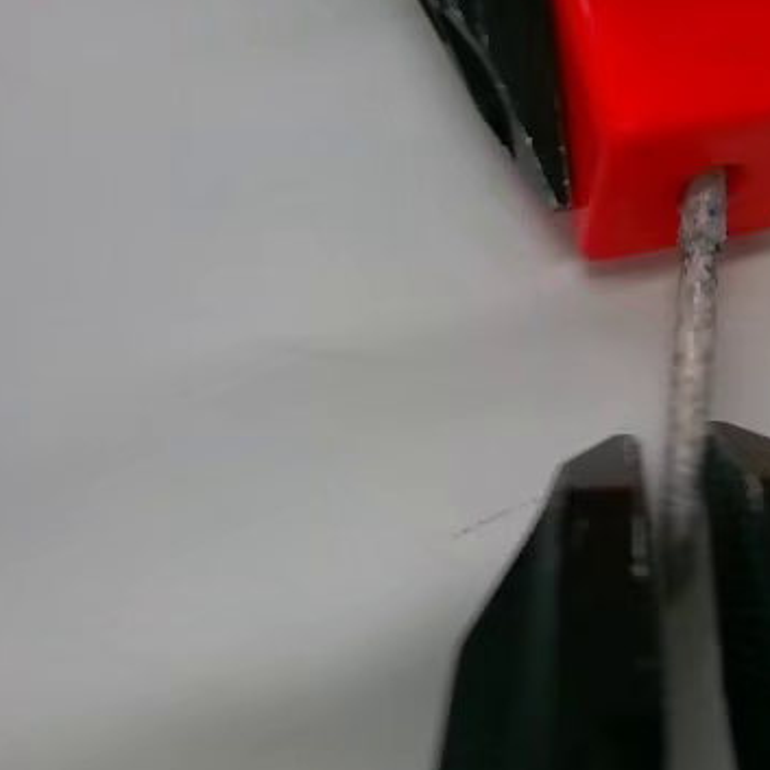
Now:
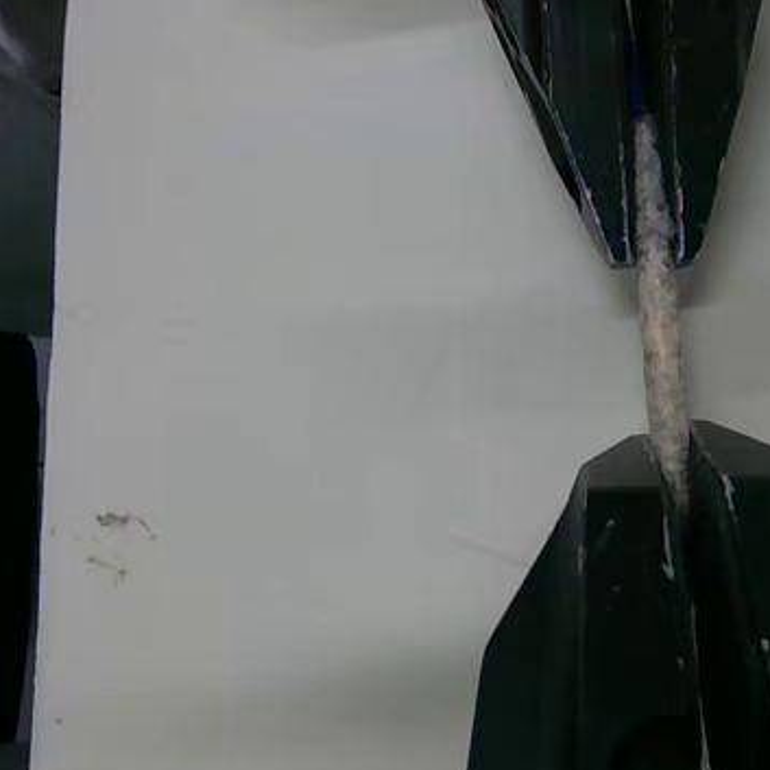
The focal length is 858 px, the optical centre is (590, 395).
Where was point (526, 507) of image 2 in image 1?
[339, 326]
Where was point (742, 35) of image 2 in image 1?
moved
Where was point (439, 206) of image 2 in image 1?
[224, 68]
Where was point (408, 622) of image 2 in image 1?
[232, 448]
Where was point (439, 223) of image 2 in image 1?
[225, 84]
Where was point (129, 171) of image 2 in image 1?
out of view
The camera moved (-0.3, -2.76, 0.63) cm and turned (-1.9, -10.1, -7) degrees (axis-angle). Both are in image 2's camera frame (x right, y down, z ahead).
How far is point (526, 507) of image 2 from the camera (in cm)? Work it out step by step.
Match in image 1: (339, 326)
Lens distortion: small
Without the rotation = (339, 326) rotated by (1.9, 10.1, 7) degrees = (507, 280)
Parallax in y = 280 - 507 = -227 px
Pixels from centre = 280 - 395 = -115 px
Depth = (focal length · move down - pixels from centre · move ahead) / parallax = (858 · (-2.76) - (-115) · 0.63) / (-227) = (-2368.08 - (-72.45)) / (-227) = -2295.63 / (-227) = 10.1 cm
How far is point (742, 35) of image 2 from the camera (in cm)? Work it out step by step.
Match in image 1: it moved, so can't triangulate
Depth ≈ 8.8 cm
